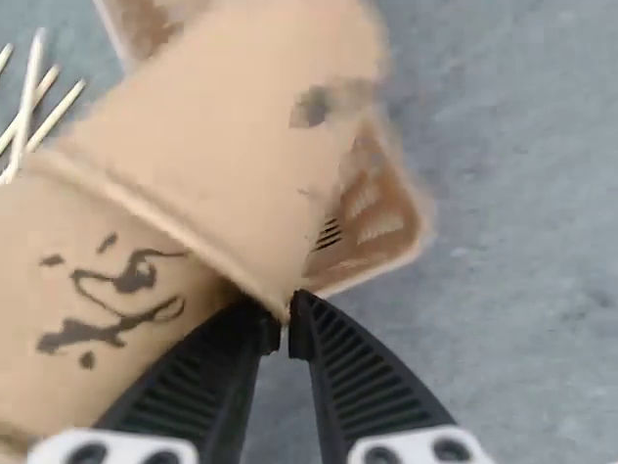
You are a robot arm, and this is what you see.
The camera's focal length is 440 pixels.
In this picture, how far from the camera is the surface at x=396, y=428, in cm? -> 8.3cm
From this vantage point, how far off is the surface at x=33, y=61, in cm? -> 31.9cm
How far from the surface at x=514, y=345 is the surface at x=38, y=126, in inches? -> 14.2in
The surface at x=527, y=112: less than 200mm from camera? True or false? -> false
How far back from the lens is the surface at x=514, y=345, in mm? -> 297mm
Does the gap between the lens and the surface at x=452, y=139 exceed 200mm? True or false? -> true
